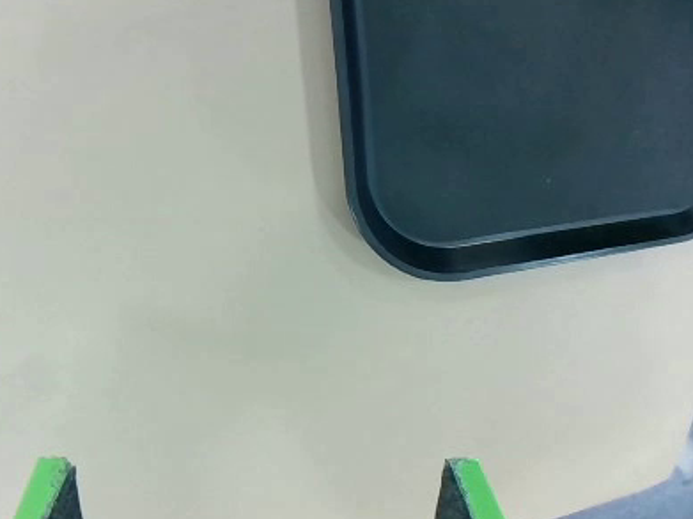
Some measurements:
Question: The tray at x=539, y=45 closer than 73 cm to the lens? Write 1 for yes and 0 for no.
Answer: 1

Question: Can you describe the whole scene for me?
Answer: A dark, shallow tray with a raised rim extends out of view at the upper right, resting on a plain cream-coloured surface. Two gripper fingers with bright green on them poke in along the bottom edge. Something bluish-grey is partly visible in the lower right corner, and the rest of the surface is empty.

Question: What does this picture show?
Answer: It shows part of a dark tray with a rounded corner and raised rim on a pale surface, with two green-tipped gripper fingers at the bottom edge.

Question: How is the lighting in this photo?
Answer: The lighting is bright and fairly even, with a soft shadow to the left of the dark object.

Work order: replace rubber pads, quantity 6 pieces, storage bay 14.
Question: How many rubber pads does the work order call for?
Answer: The work order calls for 6 pieces.

